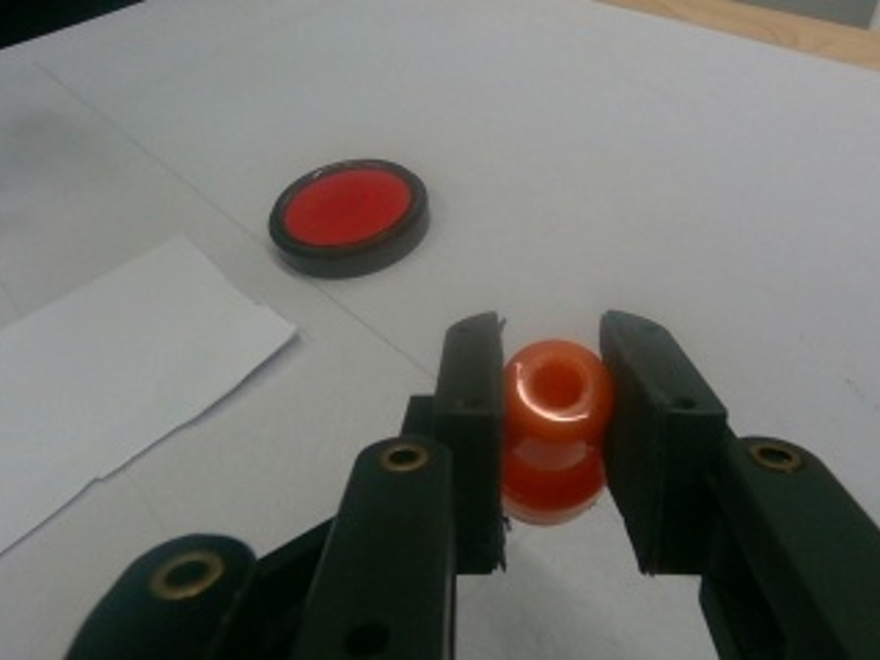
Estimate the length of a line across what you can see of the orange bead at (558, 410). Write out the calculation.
True size ~ 2.8 cm
Endpoints: (558, 342), (558, 521)
Size in the image = 521 - 342 = 179 px
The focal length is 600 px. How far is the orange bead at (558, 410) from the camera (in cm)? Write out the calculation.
Depth = focal length * true size / size in the image = 600 * 2.8 / 179 = 9.4 cm
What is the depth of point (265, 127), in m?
0.34
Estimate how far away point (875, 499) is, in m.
0.17
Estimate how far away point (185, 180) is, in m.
0.31
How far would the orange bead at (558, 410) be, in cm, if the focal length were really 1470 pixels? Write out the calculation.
Depth = focal length * true size / size in the image = 1470 * 2.8 / 179 = 23.0 cm
